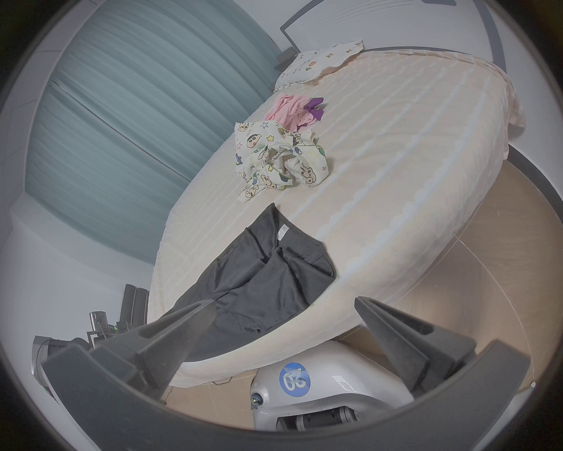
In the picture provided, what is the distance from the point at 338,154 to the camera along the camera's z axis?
308 millimetres

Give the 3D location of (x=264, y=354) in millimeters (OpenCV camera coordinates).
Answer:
(-32, 254, 246)

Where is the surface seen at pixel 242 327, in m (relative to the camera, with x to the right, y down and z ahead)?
(-0.069, 0.183, 0.239)

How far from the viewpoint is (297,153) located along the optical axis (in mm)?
290

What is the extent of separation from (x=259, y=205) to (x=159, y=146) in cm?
163.7

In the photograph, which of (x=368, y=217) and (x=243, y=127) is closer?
(x=368, y=217)

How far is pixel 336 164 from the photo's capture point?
298mm

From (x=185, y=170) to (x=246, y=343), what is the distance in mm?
1807

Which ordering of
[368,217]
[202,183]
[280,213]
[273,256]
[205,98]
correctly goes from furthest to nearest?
[205,98]
[202,183]
[280,213]
[273,256]
[368,217]

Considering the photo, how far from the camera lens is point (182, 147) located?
1314 mm

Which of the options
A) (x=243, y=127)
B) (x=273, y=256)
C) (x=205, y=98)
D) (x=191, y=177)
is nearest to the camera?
(x=273, y=256)

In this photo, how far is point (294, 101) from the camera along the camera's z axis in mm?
403

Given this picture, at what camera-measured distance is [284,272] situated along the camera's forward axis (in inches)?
9.32

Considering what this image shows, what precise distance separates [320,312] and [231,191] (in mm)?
503

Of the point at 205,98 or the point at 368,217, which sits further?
the point at 205,98

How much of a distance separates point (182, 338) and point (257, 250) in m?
0.25

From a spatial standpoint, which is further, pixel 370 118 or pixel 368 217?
pixel 370 118

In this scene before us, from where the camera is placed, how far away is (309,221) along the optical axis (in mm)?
278

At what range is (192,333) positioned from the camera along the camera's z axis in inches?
2.48

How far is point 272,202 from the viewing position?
0.34 meters

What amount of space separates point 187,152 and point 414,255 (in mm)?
1879

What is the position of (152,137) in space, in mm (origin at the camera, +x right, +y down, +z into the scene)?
(-1297, -895, 1109)

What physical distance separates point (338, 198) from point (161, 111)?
1.80 meters
